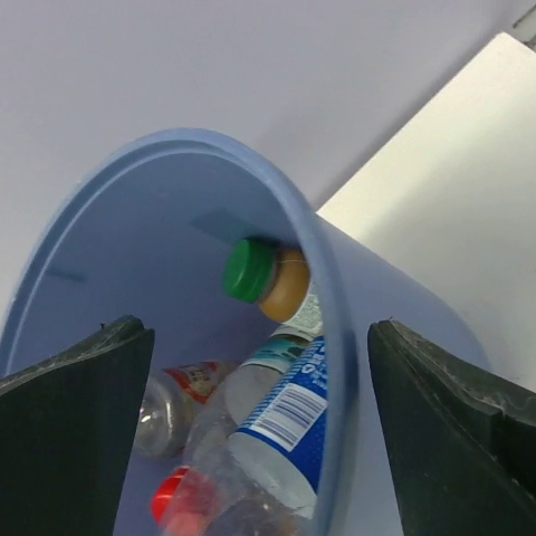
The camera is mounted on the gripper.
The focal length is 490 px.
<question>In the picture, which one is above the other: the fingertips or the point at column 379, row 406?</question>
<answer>the fingertips</answer>
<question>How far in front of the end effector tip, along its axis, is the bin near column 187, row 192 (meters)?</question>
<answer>0.13 meters</answer>
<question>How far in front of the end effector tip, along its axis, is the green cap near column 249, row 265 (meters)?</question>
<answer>0.12 meters</answer>
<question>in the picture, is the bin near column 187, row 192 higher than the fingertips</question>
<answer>yes</answer>
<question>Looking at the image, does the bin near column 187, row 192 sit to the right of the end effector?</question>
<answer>no</answer>
